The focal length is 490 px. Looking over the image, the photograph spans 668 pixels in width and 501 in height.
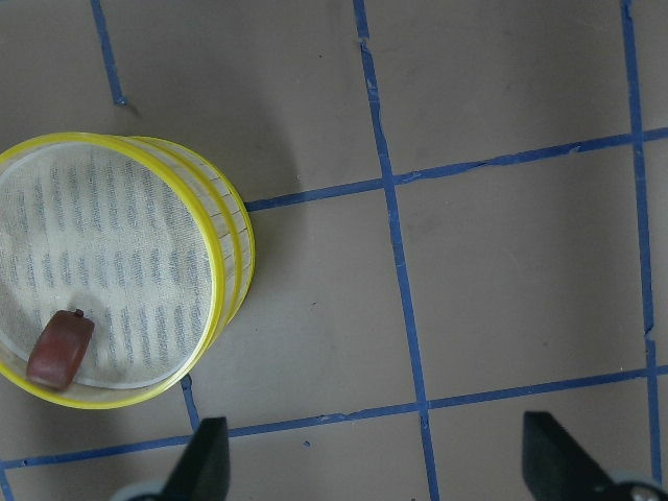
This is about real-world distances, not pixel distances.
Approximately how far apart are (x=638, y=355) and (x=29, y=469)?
666mm

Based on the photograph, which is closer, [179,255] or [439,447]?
[179,255]

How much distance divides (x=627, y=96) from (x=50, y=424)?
67.3 cm

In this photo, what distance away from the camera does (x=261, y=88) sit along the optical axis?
1.500 ft

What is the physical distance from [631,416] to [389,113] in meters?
0.40

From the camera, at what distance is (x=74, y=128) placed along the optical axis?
47.1 cm

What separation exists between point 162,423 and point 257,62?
38.6 centimetres

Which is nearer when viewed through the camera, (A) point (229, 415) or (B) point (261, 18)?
(B) point (261, 18)

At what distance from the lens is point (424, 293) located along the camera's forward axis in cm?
48.5

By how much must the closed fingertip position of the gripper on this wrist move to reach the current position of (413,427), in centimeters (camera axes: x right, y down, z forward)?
(7.0, 12.9, 35.2)

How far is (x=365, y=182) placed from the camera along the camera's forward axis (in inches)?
18.42

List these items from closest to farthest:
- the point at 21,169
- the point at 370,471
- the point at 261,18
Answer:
1. the point at 21,169
2. the point at 261,18
3. the point at 370,471

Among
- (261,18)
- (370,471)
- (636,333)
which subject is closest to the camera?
(261,18)

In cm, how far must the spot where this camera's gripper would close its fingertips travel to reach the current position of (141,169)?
31.0

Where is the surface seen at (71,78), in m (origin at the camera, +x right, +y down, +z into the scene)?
(-0.253, -0.164, 0.463)

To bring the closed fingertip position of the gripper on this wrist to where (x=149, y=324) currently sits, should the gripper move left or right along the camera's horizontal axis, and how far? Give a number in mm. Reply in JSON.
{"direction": "left", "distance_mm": 170}

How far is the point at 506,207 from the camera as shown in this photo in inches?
18.25

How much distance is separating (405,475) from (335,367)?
14.3 centimetres

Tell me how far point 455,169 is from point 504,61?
0.10 meters

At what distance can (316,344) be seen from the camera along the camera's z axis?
1.641ft

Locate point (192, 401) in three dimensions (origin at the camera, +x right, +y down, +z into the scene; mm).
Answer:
(-153, 161, 518)

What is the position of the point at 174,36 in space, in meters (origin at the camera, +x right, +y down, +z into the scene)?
(-0.150, -0.200, 0.452)

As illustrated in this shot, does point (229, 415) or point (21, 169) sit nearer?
point (21, 169)

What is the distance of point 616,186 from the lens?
45.5cm

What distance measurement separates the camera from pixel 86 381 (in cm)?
41.3

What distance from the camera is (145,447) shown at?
530mm

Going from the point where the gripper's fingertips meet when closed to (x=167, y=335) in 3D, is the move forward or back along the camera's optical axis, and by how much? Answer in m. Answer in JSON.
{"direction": "forward", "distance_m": 0.253}
